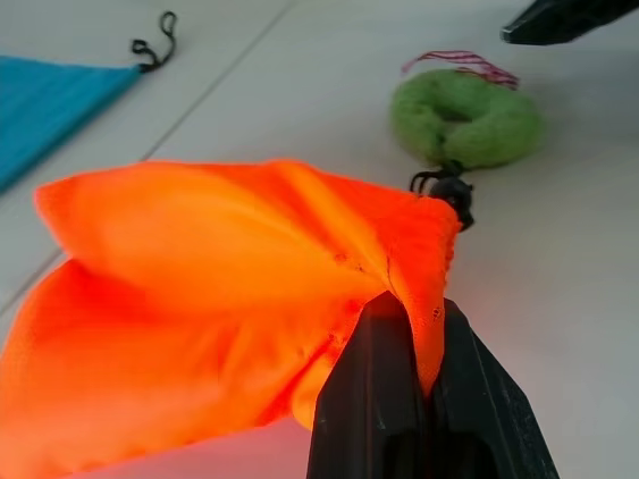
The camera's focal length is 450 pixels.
Prompt: With the gripper opened to 0.04m, will the green plush charm fit between the fingers?
Response: no

Prompt: please estimate depth for the green plush charm
Give it in meters. Leave out the unit.
Response: 0.247

